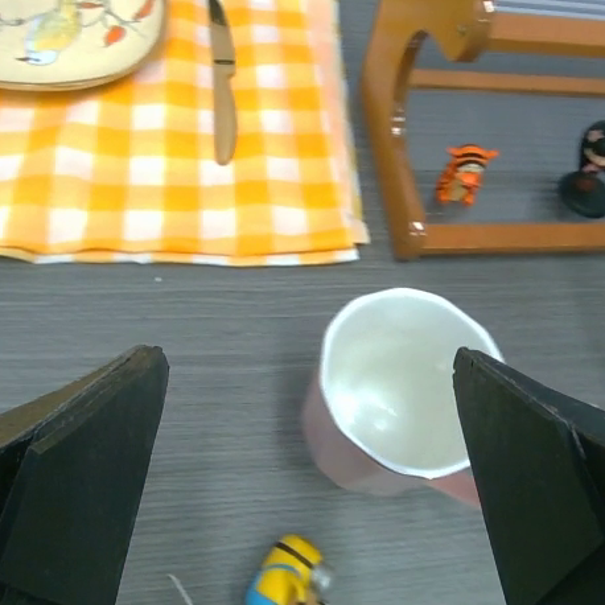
Input: How much space is there between your fingertips and the pink handle? Tell me briefly.
Output: Around 140 millimeters to the pink handle.
Input: What's the spacing between the jaw tips and the yellow toy @ x=291, y=583? Tell me briefly.
Output: Approximately 153 millimeters.
